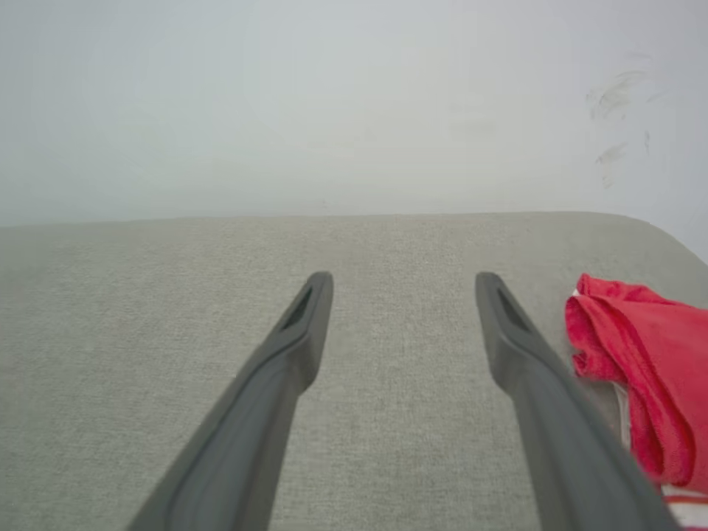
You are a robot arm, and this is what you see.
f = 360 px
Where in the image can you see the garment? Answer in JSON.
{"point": [704, 398]}
